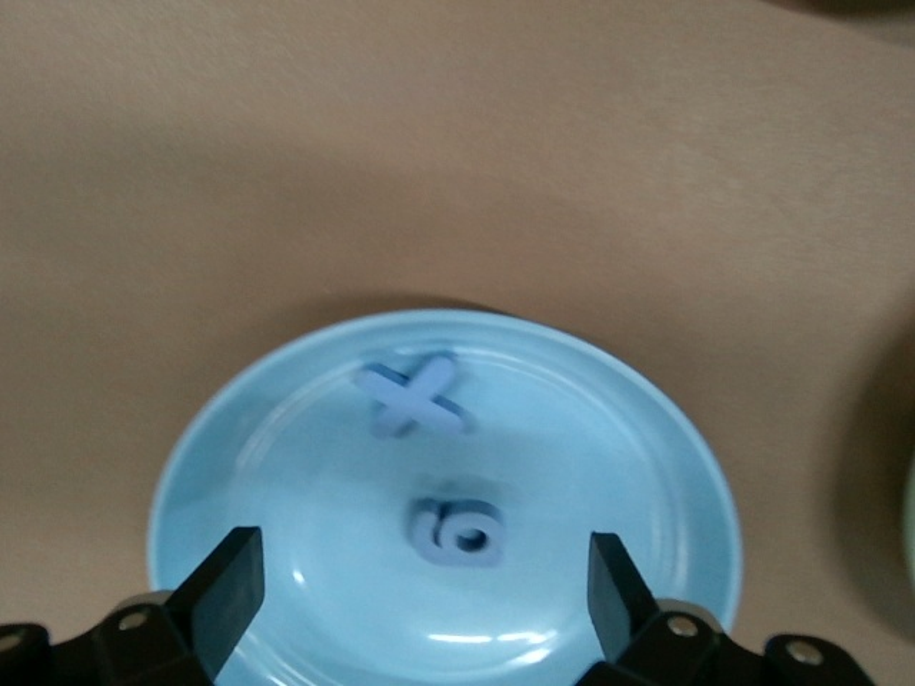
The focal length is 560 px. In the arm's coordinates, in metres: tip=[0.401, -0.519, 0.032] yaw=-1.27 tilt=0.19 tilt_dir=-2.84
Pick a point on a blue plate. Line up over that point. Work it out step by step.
Blue plate: pixel (541, 429)
Spot straight below the gripper: (432, 500)
Error right in the image ≈ 0.038 m
Error up in the image ≈ 0.025 m
Image right, in the arm's axes = (cos(yaw), sin(yaw)) = (cos(-1.27), sin(-1.27)) = (0.296, -0.955)
Image up, in the arm's axes = (-sin(yaw), cos(yaw)) = (0.955, 0.296)
Move = error right × image right + error up × image up = 0.038 × (0.296, -0.955) + 0.025 × (0.955, 0.296) = (0.035, -0.029) m
Target = tip + move = (0.401, -0.519) + (0.035, -0.029) = (0.436, -0.548) m
Length of the move = √(0.035² + (-0.029)²) = 0.045 m
Lined up before the move (within 0.02 m)? 0.045 ≥ 0.02, so no
